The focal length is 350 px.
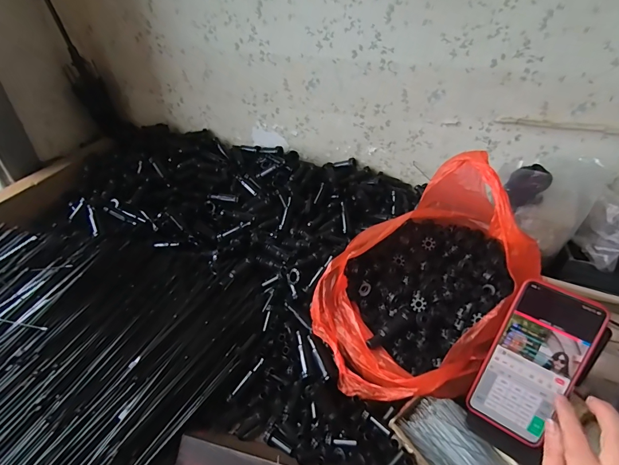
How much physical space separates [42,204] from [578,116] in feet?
3.04

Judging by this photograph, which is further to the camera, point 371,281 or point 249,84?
point 249,84

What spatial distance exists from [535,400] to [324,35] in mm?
605

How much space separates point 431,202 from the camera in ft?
1.58

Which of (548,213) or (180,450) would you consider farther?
(548,213)

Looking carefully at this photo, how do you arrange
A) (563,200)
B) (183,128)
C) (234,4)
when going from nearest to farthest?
(563,200) → (234,4) → (183,128)

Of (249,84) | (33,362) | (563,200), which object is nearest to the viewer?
(33,362)

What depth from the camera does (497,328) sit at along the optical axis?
15.22 inches

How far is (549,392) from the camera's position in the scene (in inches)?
14.14

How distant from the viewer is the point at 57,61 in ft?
2.36

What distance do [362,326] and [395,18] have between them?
0.48m

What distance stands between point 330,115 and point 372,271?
1.128ft

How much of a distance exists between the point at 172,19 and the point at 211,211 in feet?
1.23

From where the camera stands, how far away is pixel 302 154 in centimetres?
75.5

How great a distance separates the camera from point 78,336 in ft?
1.60

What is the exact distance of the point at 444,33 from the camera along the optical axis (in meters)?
0.55

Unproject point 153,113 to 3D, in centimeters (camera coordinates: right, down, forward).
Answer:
(-37.5, -28.5, 84.5)

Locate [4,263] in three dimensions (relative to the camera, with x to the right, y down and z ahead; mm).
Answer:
(-463, 47, 532)

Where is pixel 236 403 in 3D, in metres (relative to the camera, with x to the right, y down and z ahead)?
(-0.093, 0.219, 0.448)

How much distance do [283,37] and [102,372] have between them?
0.60m

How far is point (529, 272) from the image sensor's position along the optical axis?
1.327 feet

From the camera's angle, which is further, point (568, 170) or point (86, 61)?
point (86, 61)

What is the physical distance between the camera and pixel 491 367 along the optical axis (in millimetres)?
386
